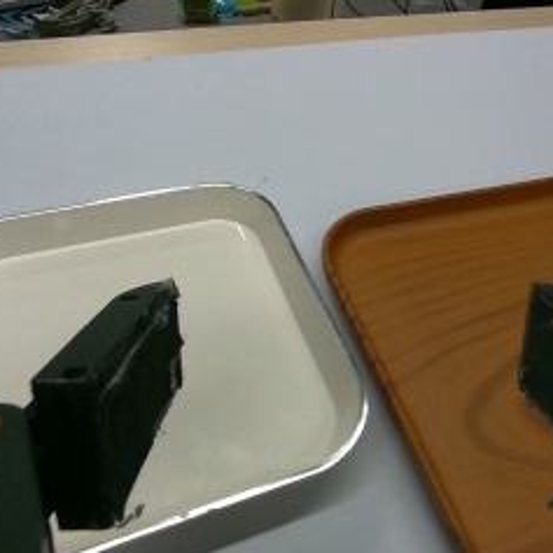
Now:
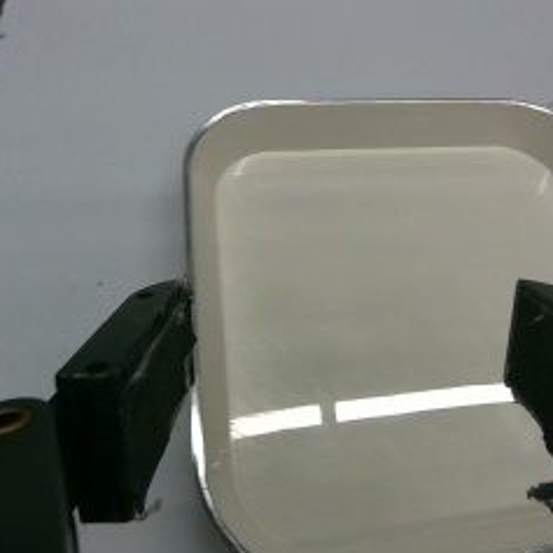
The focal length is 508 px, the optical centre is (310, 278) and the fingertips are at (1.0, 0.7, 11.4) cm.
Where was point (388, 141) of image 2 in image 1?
[114, 232]
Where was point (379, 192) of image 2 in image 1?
[104, 274]
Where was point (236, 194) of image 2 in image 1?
out of view
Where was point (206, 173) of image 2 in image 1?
out of view
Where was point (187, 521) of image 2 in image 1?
out of view
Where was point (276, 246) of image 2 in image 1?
[6, 334]
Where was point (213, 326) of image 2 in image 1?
out of view
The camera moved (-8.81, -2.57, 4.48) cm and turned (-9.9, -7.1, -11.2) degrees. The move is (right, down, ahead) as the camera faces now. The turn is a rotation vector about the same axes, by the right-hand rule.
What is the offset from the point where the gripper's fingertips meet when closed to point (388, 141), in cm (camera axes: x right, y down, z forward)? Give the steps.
In image 1: (114, 232)
Lens distortion: small
Corrected for the turn = (114, 232) rotated by (9.9, 7.1, 11.2) degrees = (198, 114)
Disparity in x = 198 - 388 = -190 px
Pixels from centre = 198 - 310 = -112 px
Depth = (focal length * move right - pixels from centre * move ahead) / disparity = (508 * (-8.81) - (-112) * 4.48) / (-190) = (-4475.48 - (-501.76)) / (-190) = -3973.72 / (-190) = 20.9 cm
Right of the camera = (x - centre x) * depth / focal length = (388 - 310) * 20.9 / 508 = 3.2 cm
Down from the camera = (y - centre y) * depth / focal length = (141 - 278) * 20.9 / 508 = -5.6 cm
From the fingertips = (right, down, depth) - fingertips = (3.2, -5.6, 20.9) - (1.0, 0.7, 11.4) = (2.2, -6.3, 9.5) cm
Is that point where the fingertips would close? no
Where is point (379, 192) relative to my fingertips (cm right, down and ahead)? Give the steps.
In image 1: (104, 274)
Lens distortion: small
Corrected for the turn = (104, 274) rotated by (9.9, 7.1, 11.2) degrees = (183, 154)
Disparity in x = 183 - 379 = -196 px
Pixels from centre = 183 - 310 = -127 px
Depth = (focal length * move right - pixels from centre * move ahead) / disparity = (508 * (-8.81) - (-127) * 4.48) / (-196) = (-4475.48 - (-568.96)) / (-196) = -3906.52 / (-196) = 19.9 cm
Right of the camera = (x - centre x) * depth / focal length = (379 - 310) * 19.9 / 508 = 2.7 cm
Down from the camera = (y - centre y) * depth / focal length = (192 - 278) * 19.9 / 508 = -3.4 cm
From the fingertips = (right, down, depth) - fingertips = (2.7, -3.4, 19.9) - (1.0, 0.7, 11.4) = (1.7, -4.1, 8.5) cm
Is that point where the fingertips would close? no
